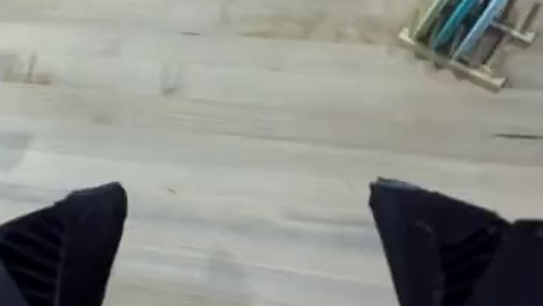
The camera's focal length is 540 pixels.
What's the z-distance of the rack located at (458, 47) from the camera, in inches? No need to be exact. 23 in
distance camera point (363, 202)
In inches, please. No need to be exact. 23 in
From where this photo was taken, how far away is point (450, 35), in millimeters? 588 mm
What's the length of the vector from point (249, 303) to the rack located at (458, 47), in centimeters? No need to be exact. 35 cm
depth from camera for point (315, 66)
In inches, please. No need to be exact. 26 in
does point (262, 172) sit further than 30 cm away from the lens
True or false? true
